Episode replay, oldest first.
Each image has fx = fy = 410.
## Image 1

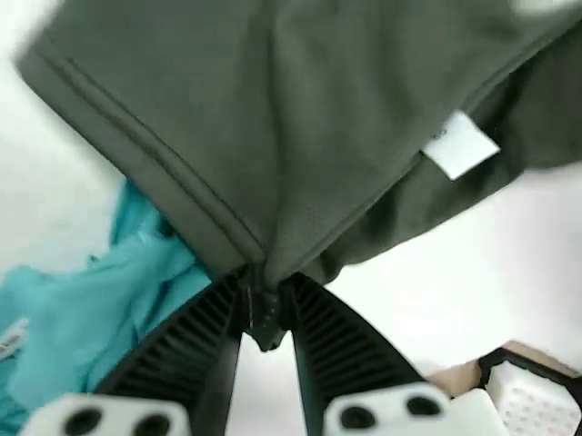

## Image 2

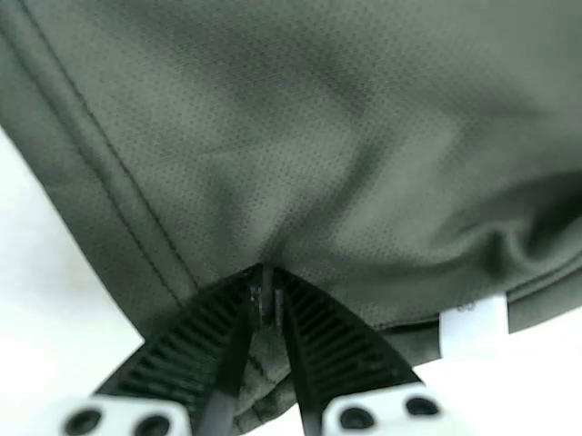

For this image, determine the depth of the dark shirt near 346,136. 10.4 centimeters
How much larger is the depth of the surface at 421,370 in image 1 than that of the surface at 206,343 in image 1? 15.4 centimeters
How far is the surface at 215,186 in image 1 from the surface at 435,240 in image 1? 11.5 centimeters
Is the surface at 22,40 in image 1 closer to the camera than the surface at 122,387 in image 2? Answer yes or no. No
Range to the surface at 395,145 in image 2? 10.4 centimeters
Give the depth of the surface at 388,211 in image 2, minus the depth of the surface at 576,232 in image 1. -9.8 centimeters
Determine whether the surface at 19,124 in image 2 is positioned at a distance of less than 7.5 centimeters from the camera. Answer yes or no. No
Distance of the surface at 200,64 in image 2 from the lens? 9.7 centimeters
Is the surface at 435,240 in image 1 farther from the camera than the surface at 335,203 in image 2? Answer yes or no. Yes
